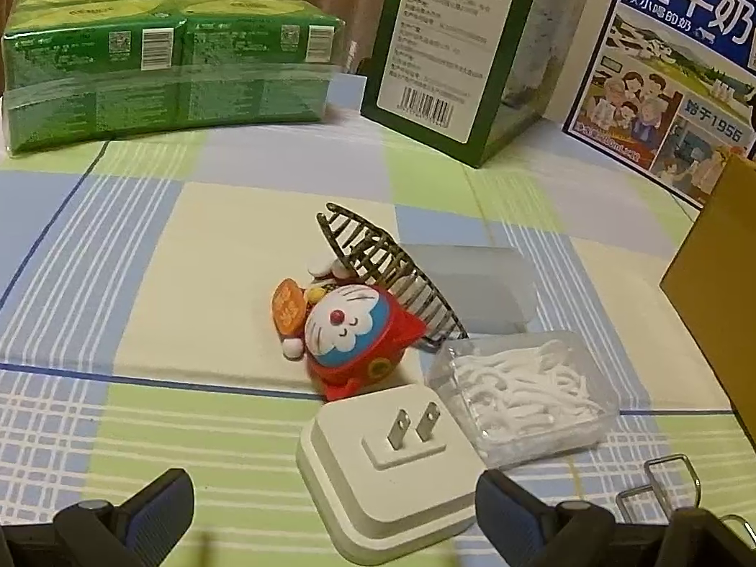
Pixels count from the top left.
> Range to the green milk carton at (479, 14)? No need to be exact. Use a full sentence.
The distance from the camera to the green milk carton at (479, 14) is 35 cm.
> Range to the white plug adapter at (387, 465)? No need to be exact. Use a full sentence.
The distance from the camera to the white plug adapter at (387, 465) is 19 cm.
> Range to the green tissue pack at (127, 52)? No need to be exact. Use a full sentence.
The distance from the camera to the green tissue pack at (127, 52) is 31 cm.
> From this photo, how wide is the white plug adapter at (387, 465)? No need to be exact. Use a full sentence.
The span of the white plug adapter at (387, 465) from edge to edge is 6 cm.
